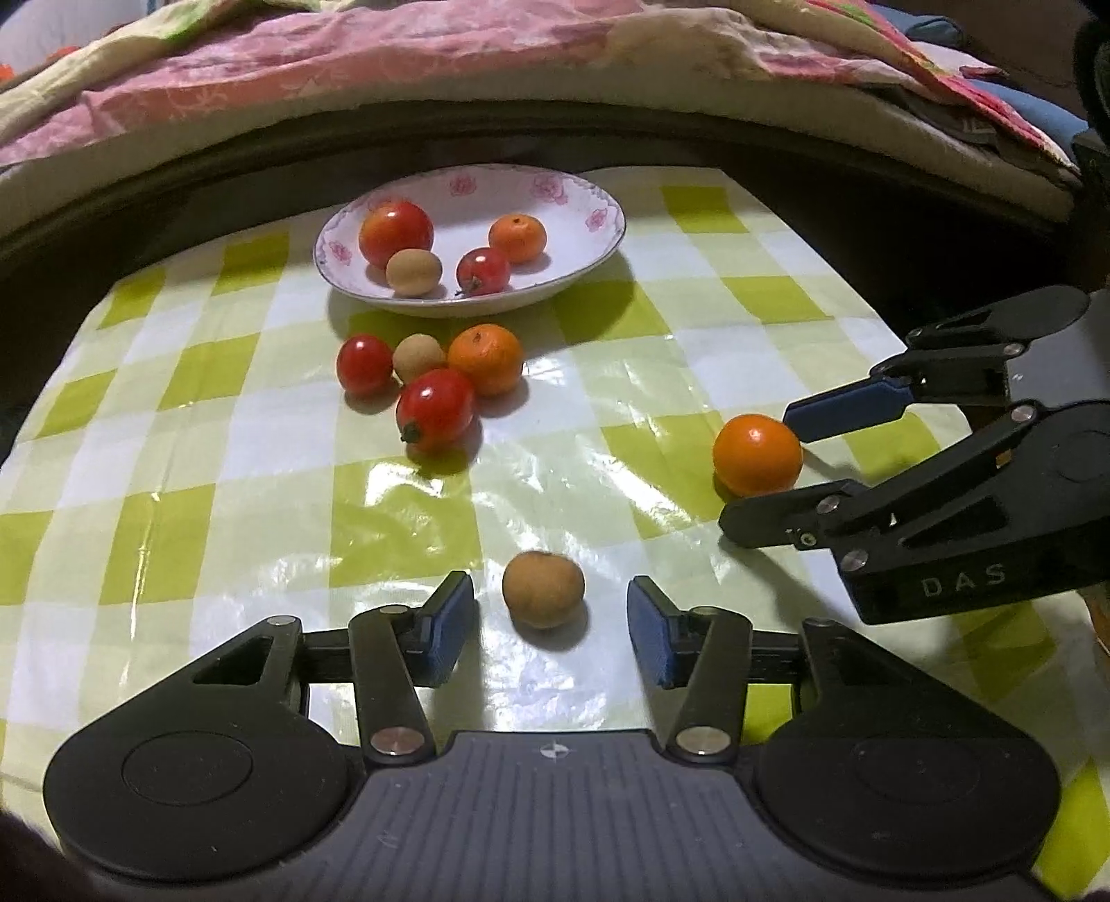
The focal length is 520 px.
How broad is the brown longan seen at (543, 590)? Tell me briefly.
Just about 2.5 centimetres.
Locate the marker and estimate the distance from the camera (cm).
I can't spot any marker.
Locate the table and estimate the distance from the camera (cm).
(209, 500), 18.5 centimetres
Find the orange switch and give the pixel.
I can't see the orange switch here.
